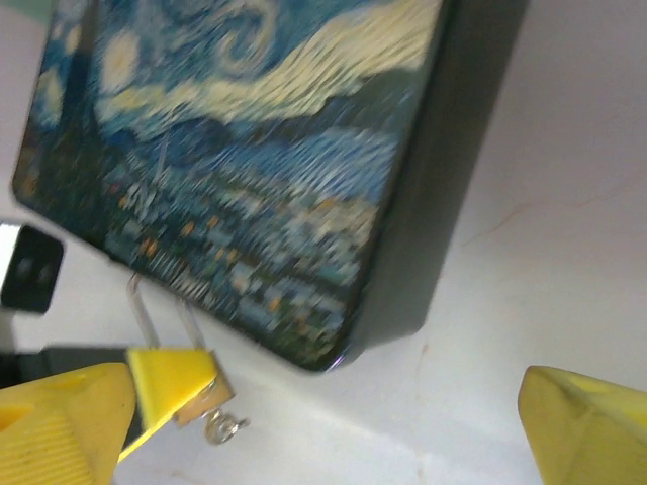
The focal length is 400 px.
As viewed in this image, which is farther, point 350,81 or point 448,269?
point 448,269

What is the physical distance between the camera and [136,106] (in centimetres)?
17.6

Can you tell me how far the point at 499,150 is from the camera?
0.576 feet

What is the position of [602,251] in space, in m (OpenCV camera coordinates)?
(0.110, 0.004, 0.153)

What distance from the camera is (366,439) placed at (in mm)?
196

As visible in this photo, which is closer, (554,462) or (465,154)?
(554,462)

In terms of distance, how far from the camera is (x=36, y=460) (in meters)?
0.065

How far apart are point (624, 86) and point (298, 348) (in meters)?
0.160

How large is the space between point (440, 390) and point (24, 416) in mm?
158

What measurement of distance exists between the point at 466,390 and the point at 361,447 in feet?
0.203

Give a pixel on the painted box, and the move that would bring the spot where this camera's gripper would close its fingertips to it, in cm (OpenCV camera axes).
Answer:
(264, 152), offset (-2.0, -6.4, 4.0)

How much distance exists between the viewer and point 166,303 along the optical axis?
283 mm

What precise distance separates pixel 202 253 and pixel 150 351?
0.061m

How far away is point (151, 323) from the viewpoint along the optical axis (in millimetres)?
290

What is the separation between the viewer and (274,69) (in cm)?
13.5

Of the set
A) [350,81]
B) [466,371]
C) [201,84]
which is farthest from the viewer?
[466,371]

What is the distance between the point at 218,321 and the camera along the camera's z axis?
138 millimetres

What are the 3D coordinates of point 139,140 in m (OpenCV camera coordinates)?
(-0.079, -0.044, 0.173)
